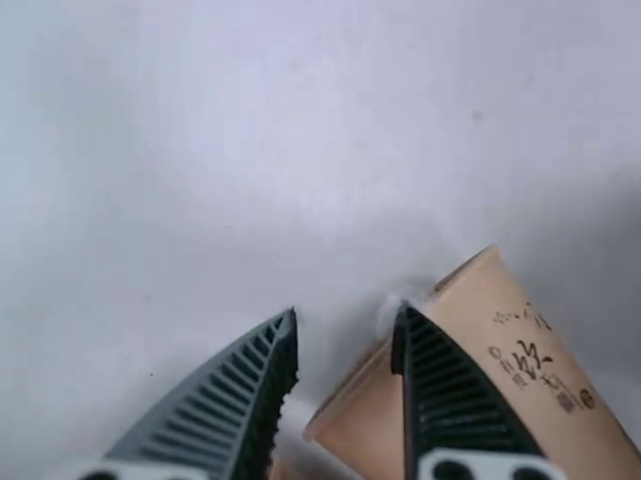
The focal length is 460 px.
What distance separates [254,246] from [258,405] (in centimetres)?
8.7

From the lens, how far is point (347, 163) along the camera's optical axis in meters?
0.178

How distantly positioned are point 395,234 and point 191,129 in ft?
0.295

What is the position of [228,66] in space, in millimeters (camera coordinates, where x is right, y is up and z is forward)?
(-37, 70, 186)

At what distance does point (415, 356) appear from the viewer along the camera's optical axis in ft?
0.337

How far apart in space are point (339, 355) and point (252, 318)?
0.115 feet

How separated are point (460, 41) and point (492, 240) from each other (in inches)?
3.14

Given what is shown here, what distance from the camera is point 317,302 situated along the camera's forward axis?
17.1cm

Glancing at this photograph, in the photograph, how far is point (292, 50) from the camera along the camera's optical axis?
18.6 centimetres

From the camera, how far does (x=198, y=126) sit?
18.3 centimetres

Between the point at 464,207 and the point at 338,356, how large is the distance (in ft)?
0.237

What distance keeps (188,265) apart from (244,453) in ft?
0.336

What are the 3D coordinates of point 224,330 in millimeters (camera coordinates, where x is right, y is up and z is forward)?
(-35, -33, 171)

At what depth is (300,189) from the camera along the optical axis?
17.7 centimetres

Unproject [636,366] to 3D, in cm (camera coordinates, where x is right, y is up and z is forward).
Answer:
(11.0, -4.4, 16.1)

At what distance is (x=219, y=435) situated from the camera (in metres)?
0.086

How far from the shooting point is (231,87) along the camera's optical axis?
0.185 meters

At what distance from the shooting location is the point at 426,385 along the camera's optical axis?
93 millimetres
